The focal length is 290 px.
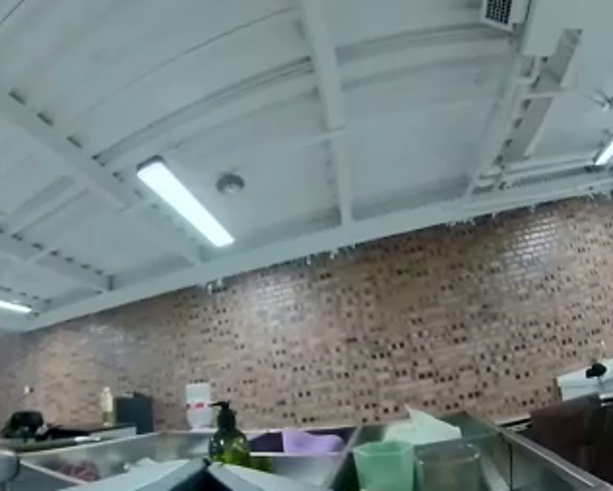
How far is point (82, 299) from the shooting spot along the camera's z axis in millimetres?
4292

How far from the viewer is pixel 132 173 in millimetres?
2604

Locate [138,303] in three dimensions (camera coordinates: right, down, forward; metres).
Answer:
(-2.674, 0.883, 4.113)

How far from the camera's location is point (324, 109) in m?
2.458

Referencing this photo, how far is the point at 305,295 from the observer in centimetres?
382.2

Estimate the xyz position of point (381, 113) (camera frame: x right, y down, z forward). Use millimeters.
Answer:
(736, -1233, 2869)

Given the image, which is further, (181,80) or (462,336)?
(462,336)

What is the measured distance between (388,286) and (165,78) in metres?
3.205

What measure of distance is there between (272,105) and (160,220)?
6.244 feet

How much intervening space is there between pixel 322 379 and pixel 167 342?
7.523 feet

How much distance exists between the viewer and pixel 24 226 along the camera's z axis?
8.329 feet

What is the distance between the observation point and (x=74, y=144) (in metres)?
2.025

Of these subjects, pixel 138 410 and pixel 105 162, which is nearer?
pixel 105 162

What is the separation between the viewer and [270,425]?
316.7cm

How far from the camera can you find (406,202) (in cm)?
424.4

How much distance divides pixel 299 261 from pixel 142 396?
287.8 cm

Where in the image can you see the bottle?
(222,439)

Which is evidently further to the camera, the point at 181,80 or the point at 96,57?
the point at 181,80
